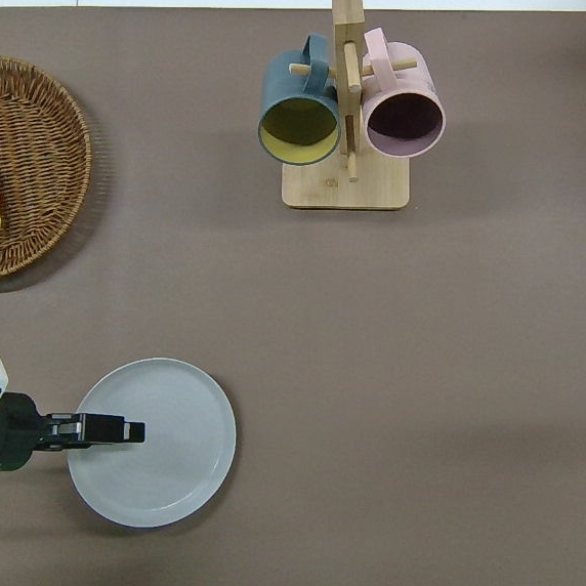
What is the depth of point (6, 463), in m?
0.659
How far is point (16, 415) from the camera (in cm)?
65.9
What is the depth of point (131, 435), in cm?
75.5
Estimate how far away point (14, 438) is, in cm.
65.3
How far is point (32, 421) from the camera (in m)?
0.669
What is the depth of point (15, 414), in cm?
65.9
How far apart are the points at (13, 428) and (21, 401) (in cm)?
3.1
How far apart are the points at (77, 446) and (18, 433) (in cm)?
6.8
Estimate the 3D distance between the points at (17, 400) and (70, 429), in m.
0.056
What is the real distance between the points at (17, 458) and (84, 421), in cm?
6.5
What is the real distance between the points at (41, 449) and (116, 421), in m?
0.078
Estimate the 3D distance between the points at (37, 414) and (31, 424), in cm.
1.2
